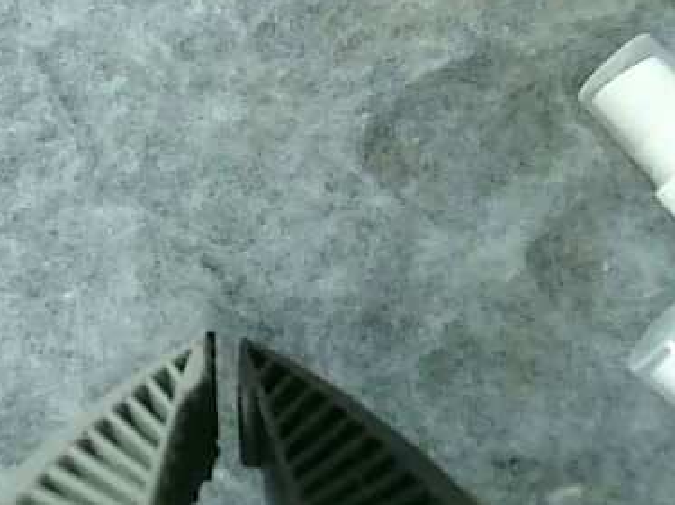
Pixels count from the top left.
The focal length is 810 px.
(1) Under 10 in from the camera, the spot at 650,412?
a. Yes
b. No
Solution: a
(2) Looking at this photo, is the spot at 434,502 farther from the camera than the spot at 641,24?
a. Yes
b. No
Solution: b
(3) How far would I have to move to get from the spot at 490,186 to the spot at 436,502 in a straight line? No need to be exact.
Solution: 3 in
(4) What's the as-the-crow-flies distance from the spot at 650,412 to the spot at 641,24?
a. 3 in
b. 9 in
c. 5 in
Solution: a
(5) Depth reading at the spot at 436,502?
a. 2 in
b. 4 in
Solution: b
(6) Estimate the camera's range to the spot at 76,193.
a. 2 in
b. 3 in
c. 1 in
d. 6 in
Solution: d
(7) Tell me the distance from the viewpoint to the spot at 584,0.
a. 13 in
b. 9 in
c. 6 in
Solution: c
